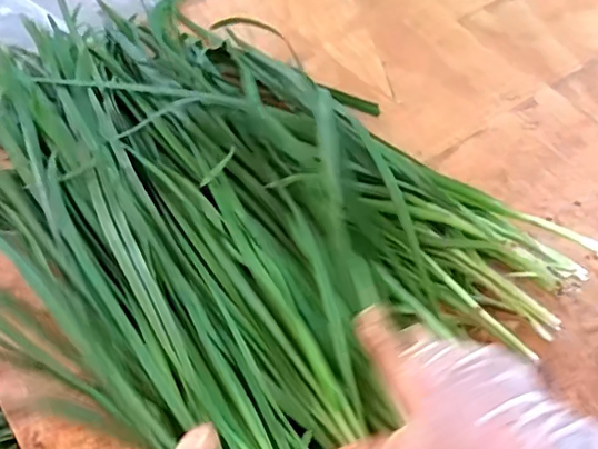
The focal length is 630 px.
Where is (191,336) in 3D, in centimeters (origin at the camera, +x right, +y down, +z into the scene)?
(-6.2, 6.6, 37.8)

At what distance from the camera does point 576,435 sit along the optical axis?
262 mm

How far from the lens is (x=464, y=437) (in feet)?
0.881

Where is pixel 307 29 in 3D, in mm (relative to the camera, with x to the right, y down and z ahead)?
(10, -177, 604)

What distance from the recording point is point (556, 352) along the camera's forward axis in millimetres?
390

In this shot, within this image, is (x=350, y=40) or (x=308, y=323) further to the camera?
(x=350, y=40)

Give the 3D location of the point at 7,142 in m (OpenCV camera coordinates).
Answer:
(-0.216, -0.059, 0.516)

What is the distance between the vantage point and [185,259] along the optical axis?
1.360 feet

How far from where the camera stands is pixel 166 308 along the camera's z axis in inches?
15.41

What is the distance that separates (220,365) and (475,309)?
16.1 centimetres

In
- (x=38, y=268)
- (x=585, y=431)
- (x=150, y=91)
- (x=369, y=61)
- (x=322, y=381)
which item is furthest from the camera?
(x=369, y=61)

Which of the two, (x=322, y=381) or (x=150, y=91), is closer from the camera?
(x=322, y=381)

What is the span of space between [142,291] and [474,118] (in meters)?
0.298

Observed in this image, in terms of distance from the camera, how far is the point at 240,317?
1.257ft

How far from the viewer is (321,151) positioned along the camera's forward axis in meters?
0.430

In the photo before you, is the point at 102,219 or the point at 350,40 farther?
the point at 350,40

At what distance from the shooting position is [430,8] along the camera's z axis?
2.004 feet

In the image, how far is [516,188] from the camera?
47.5cm

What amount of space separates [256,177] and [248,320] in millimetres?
115

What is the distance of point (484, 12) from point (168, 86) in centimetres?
29.8

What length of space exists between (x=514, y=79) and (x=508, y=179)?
112 millimetres

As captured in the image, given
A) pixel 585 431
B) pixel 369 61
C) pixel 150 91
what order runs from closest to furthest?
1. pixel 585 431
2. pixel 150 91
3. pixel 369 61

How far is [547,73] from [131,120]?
13.60 inches
